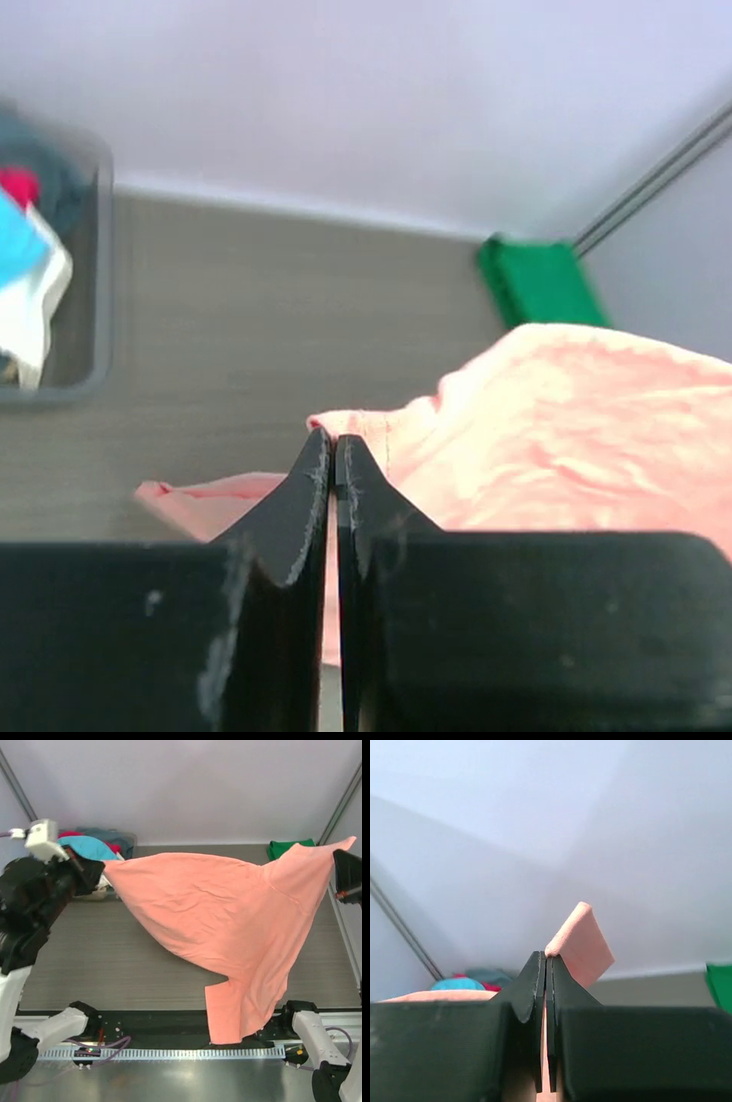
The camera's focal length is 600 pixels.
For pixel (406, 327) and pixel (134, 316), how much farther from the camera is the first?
17.9 centimetres.
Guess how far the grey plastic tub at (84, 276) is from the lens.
62.8 centimetres.
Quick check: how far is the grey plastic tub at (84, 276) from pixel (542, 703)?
68.3 centimetres.
